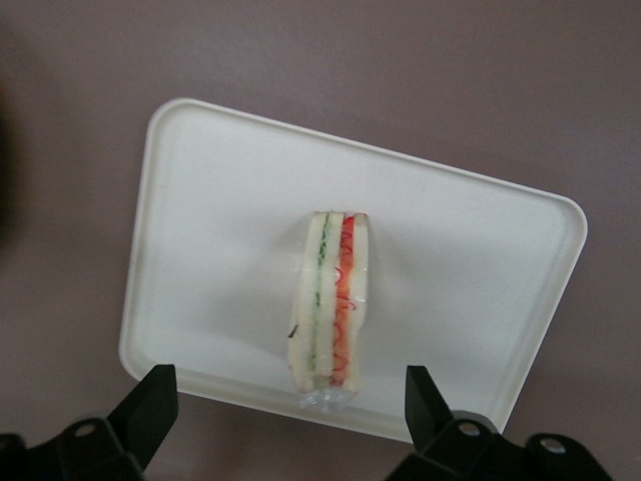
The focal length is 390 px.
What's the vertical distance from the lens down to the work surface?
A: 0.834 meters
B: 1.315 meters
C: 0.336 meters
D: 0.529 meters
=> C
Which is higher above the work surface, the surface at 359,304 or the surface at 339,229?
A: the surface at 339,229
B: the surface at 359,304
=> B
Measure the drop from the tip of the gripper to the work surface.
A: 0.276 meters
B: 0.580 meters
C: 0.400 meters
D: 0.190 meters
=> D
